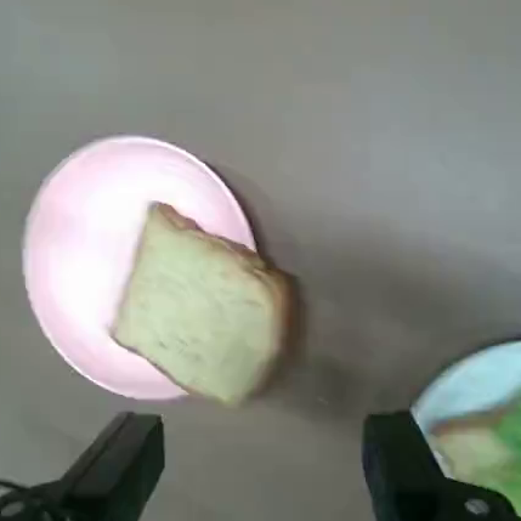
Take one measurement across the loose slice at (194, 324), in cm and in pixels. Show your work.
Real size ≈ 10.8 cm
Opposite edges: (167, 374), (238, 244)
Apparent size = √((238 - 167)² + (374 - 244)²) = 148 px
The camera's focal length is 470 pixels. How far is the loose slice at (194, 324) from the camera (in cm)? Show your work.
Distance = focal length · real size / apparent size = 470 · 10.8 / 148 = 34.3 cm
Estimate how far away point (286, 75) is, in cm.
33.7
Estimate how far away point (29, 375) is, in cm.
42.4
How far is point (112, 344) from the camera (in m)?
0.389
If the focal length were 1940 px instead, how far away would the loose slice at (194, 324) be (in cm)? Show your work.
Distance = focal length · real size / apparent size = 1940 · 10.8 / 148 = 141.6 cm
